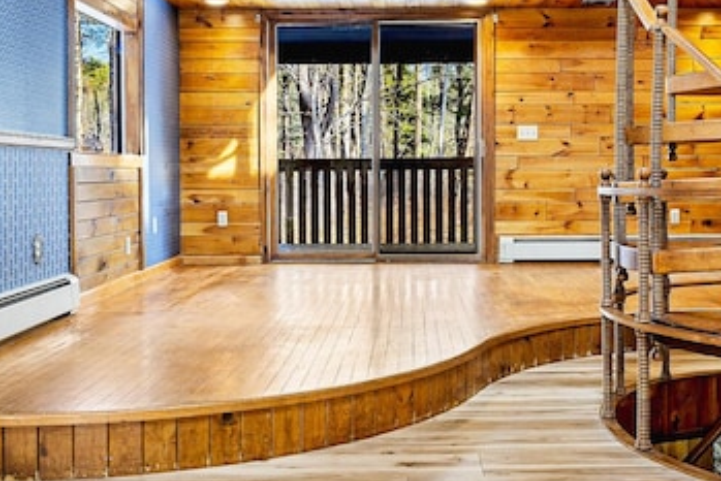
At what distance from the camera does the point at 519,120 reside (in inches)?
259

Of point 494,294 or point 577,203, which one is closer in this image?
point 494,294

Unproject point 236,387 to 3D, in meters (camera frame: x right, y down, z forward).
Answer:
(-0.40, 0.47, 2.76)

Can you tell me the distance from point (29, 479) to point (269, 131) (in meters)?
4.51

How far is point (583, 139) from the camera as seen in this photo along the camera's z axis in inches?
258

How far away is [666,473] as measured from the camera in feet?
7.92

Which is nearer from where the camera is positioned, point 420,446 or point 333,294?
point 420,446

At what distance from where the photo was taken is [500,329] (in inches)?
147

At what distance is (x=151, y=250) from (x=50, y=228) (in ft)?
6.06

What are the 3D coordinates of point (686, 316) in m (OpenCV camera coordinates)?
(1.10, 0.26, 2.77)

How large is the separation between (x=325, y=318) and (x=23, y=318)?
1347 mm

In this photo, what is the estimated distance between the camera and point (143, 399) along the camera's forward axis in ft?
8.73

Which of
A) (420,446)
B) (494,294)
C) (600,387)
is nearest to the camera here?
(420,446)

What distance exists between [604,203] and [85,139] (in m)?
3.63

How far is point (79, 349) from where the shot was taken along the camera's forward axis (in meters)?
3.46

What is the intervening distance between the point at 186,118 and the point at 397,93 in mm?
3103

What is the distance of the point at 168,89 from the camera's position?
6399 mm

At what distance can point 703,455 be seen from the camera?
11.1 ft

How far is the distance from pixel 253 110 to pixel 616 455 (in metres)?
4.76

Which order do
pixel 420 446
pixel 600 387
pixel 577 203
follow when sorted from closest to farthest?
pixel 420 446
pixel 600 387
pixel 577 203

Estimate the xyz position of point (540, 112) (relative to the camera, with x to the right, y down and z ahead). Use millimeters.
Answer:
(1446, -1030, 6565)

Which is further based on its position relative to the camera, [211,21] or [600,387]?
[211,21]

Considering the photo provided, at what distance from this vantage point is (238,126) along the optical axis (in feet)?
22.0
